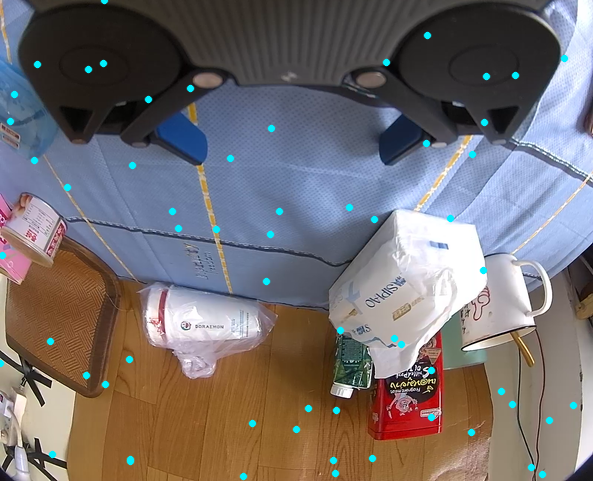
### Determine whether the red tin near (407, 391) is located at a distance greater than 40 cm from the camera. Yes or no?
no

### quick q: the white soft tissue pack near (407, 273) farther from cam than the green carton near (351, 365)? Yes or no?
no

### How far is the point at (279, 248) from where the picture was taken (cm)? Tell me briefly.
From the viewpoint of this photo, the point at (279, 248) is 25.4 cm away.

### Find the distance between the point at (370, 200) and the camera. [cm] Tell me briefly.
Along the camera's viewing axis, the point at (370, 200) is 18.4 cm out.

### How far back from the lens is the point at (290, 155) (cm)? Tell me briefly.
Relative to the camera, the point at (290, 155) sits at a depth of 16.2 cm.

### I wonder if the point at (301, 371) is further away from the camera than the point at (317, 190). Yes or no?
yes

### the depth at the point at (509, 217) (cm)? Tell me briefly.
In this image, the depth of the point at (509, 217) is roughly 17.8 cm.

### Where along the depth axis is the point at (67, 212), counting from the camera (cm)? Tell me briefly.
The point at (67, 212) has a depth from the camera of 23.8 cm.

